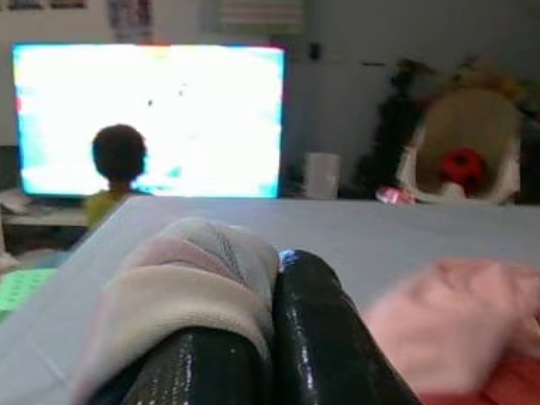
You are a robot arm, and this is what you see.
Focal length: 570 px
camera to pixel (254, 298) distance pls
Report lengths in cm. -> 7.6
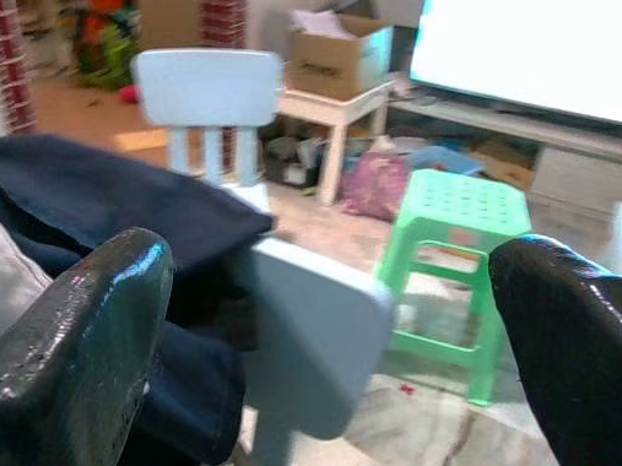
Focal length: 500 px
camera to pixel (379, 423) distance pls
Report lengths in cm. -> 106.3
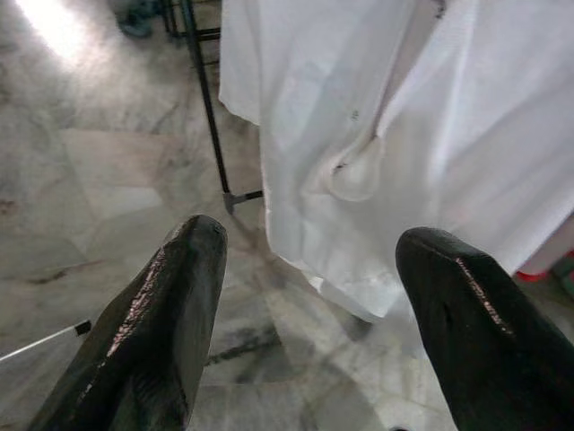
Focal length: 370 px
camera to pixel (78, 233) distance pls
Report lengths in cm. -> 88.3
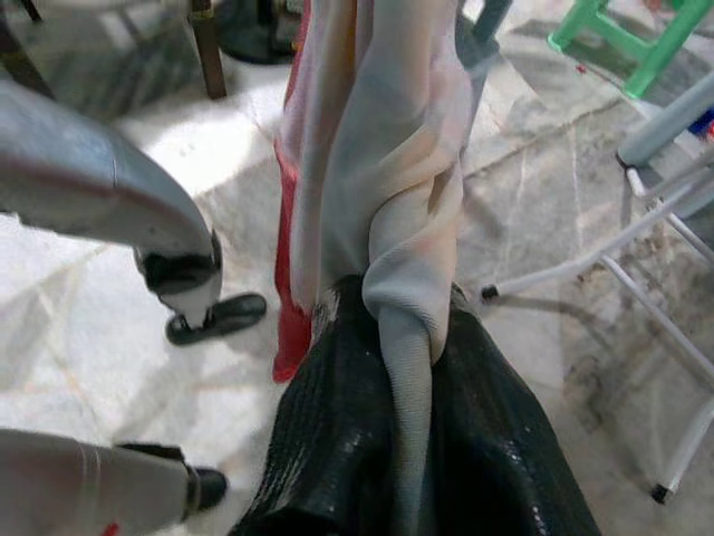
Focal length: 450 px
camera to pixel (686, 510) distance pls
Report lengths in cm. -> 84.9
